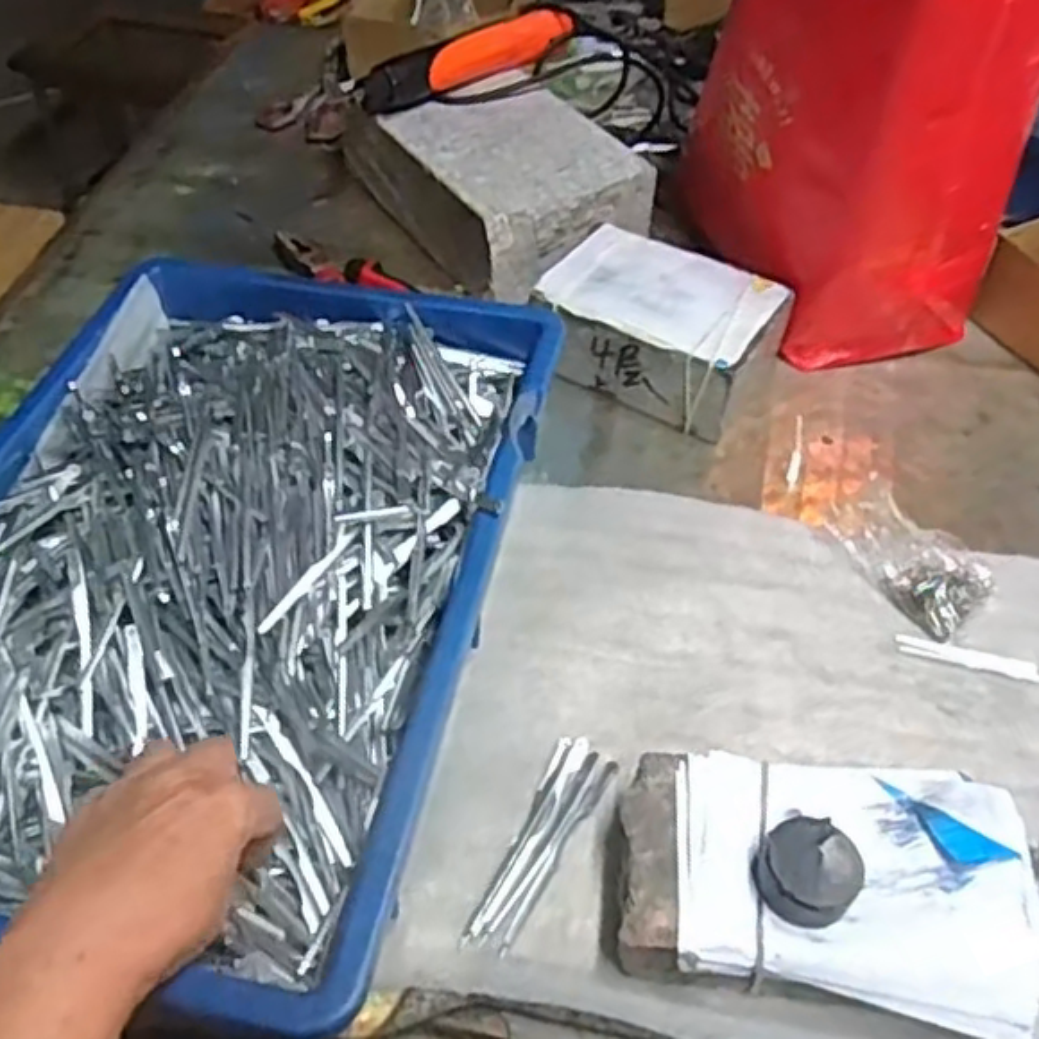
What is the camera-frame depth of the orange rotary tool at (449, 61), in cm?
77.6
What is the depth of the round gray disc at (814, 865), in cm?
41.7
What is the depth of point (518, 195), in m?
0.77
